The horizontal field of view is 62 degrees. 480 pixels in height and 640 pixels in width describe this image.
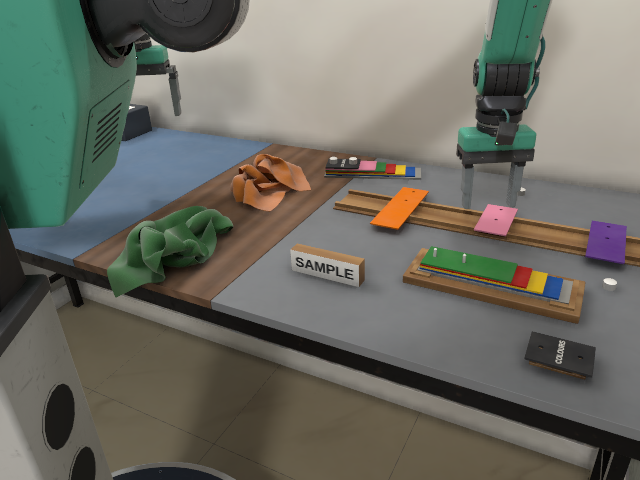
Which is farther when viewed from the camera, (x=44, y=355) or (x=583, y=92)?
(x=583, y=92)

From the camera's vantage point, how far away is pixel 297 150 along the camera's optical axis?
1.383m

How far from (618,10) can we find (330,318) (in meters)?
0.768

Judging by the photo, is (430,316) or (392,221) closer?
(430,316)

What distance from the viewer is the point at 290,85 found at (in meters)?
1.348

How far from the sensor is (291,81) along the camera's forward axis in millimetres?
1342

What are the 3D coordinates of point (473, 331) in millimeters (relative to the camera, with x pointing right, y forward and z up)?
(206, 720, -123)

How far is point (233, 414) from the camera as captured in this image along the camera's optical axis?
5.445ft

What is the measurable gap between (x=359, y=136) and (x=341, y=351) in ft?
2.373

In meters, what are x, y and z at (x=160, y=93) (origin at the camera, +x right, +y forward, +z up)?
(-0.464, 1.561, 0.427)

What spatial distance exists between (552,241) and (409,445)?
87.2 centimetres

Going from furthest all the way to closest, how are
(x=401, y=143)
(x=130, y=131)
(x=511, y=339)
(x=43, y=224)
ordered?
(x=130, y=131) > (x=401, y=143) > (x=511, y=339) > (x=43, y=224)

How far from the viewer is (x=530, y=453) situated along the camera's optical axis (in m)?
1.492

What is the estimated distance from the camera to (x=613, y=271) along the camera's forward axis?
833 mm

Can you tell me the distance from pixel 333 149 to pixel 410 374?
0.800m

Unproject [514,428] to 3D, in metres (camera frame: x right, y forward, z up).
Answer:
(0.542, 1.495, -0.525)

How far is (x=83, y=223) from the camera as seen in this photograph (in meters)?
1.057

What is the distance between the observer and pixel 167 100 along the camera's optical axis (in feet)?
5.121

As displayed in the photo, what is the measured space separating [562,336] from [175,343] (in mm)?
1547

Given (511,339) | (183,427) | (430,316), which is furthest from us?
(183,427)

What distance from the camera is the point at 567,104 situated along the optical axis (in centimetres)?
107.3

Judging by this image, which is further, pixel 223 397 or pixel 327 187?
pixel 223 397

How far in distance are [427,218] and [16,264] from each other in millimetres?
684
